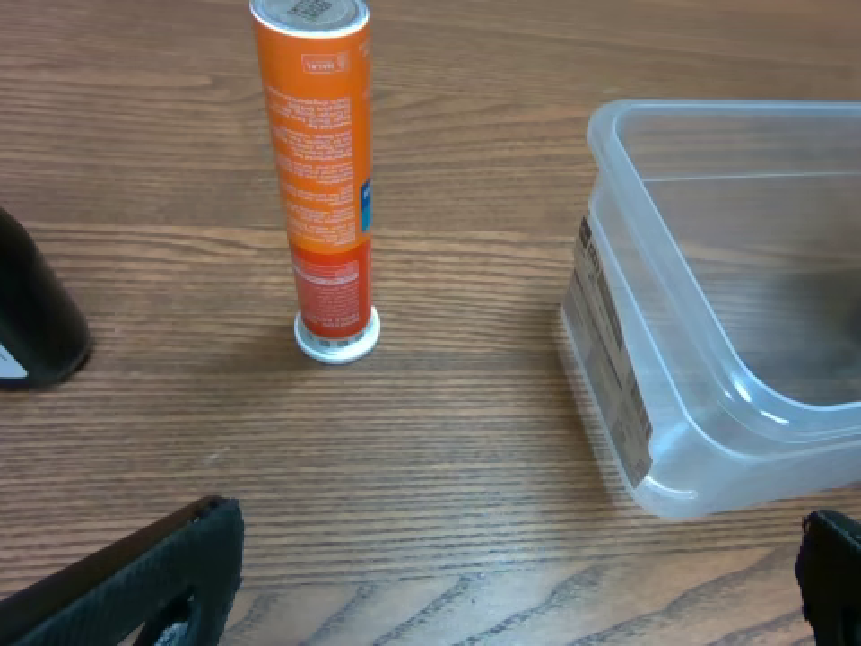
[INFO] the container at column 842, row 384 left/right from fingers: right 15.5 cm
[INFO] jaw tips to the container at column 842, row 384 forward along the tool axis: 16.6 cm
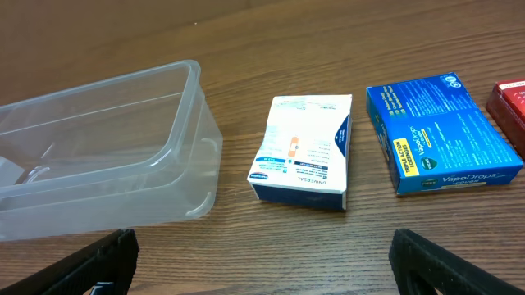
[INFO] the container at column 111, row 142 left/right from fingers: left 19.3 cm
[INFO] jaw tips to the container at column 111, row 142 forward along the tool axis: 24.0 cm
